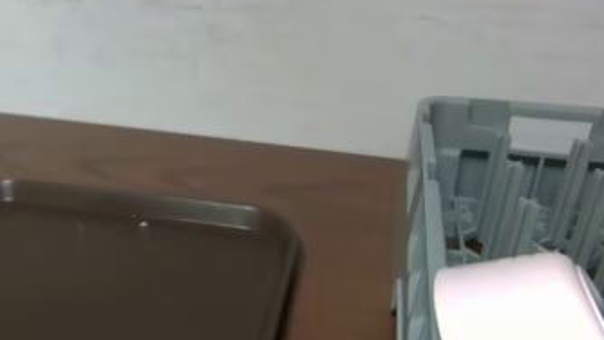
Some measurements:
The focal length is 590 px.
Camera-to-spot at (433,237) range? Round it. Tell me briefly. Somewhere near 29 cm.
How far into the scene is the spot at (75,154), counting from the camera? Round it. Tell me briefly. 58 cm.
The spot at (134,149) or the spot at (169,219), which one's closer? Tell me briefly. The spot at (169,219) is nearer.
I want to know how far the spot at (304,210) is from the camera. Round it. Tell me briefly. Its depth is about 51 cm.
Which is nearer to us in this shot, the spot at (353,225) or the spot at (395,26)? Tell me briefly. Closer: the spot at (353,225)
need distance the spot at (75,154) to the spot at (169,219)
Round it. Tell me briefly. The distance is about 18 cm.
